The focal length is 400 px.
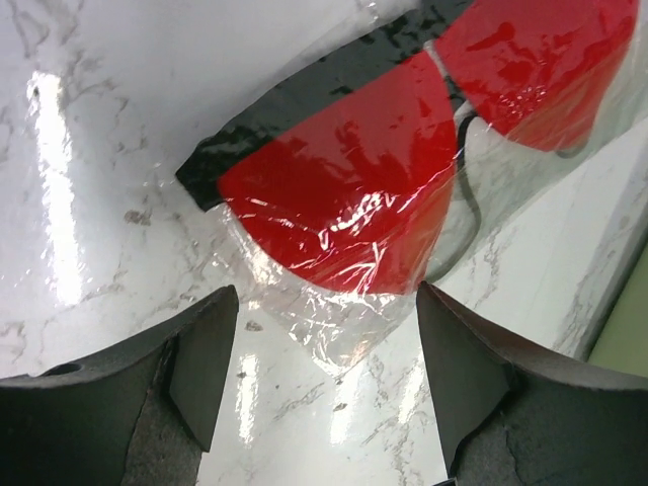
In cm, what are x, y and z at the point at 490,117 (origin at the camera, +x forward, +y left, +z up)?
(21.8, -8.9, 7.0)

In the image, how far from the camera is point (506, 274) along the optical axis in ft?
0.977

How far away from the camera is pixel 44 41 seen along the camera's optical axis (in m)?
0.134

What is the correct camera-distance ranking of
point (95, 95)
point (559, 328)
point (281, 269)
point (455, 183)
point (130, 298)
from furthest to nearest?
point (559, 328) → point (455, 183) → point (281, 269) → point (130, 298) → point (95, 95)

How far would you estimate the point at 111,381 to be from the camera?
66mm

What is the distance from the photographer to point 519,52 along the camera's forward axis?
193 mm

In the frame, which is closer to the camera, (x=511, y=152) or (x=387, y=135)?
(x=387, y=135)

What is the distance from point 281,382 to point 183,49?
18.8 cm

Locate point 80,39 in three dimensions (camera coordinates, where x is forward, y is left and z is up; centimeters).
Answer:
(13.8, 8.7, 7.2)

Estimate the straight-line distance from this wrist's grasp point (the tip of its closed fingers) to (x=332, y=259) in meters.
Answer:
0.064

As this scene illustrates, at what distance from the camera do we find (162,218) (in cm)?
17.4

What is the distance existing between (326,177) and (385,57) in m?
0.062

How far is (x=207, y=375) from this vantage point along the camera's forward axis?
0.374ft

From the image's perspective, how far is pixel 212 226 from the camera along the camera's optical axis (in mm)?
186

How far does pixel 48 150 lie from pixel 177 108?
0.163ft

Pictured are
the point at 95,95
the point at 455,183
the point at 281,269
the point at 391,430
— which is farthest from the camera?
the point at 391,430

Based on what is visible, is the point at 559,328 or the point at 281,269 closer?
the point at 281,269

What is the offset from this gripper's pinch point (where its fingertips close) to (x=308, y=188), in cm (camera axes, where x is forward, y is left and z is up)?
(3.6, 0.8, 4.4)

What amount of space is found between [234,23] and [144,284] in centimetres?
11.9

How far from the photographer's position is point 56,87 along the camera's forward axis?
0.459ft

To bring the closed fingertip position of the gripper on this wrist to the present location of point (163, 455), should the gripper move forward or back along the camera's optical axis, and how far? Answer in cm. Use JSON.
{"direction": "back", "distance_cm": 6.5}

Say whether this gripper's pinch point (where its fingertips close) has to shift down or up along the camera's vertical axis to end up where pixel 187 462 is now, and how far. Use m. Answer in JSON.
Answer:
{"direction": "down", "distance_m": 0.036}

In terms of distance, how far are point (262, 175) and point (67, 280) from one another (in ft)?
0.312

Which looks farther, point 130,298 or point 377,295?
point 377,295

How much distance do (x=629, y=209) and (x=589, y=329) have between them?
13.1cm

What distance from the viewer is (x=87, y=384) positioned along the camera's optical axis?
6.2 cm

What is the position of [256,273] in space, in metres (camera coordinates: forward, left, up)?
(0.206, 0.038, -0.015)
